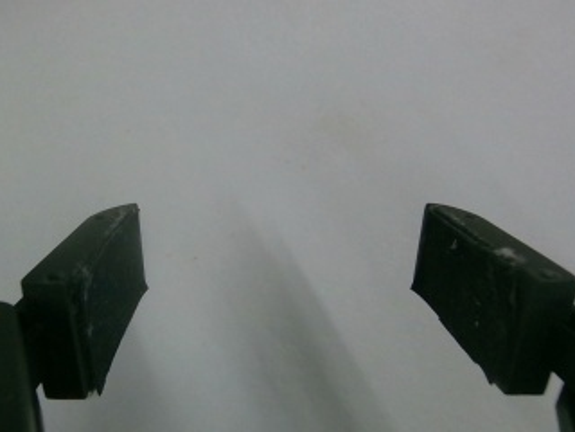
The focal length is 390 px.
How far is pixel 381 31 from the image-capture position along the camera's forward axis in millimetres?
227

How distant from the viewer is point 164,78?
19.2cm

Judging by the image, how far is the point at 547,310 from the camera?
7.3 centimetres

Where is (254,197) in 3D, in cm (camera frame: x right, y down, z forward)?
(-1.5, -0.8, 16.8)

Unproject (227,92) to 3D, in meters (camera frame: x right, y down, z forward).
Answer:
(-0.030, -0.061, 0.193)

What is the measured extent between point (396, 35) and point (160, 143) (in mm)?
148

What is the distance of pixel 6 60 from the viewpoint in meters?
0.186

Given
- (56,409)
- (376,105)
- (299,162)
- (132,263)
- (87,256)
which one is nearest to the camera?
(87,256)

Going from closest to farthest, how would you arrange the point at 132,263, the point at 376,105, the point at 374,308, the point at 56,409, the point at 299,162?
the point at 132,263, the point at 56,409, the point at 374,308, the point at 299,162, the point at 376,105

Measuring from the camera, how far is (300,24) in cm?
22.2

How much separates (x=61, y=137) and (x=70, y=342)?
135mm

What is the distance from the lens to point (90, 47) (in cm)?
19.6

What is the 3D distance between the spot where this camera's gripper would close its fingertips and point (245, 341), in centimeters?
4.9

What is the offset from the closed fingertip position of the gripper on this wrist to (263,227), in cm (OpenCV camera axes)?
(-1.0, -0.4, 4.9)

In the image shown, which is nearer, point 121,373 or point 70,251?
point 70,251

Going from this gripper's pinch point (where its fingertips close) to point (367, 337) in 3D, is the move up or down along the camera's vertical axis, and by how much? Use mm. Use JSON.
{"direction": "down", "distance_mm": 37}

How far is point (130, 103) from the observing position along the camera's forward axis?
18.2 centimetres

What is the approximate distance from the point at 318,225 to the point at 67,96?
5.33 inches

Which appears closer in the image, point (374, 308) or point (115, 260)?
point (115, 260)

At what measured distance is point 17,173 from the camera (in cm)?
15.8

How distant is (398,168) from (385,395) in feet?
0.320

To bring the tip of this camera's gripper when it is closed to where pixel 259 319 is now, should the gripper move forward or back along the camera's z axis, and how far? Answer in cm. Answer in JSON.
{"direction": "forward", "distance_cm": 3.2}

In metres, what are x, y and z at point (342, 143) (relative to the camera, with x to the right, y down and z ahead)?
(0.026, -0.034, 0.187)

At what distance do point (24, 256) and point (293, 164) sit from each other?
117 mm

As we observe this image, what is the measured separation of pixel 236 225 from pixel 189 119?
0.196 ft

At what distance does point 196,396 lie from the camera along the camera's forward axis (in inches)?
5.11
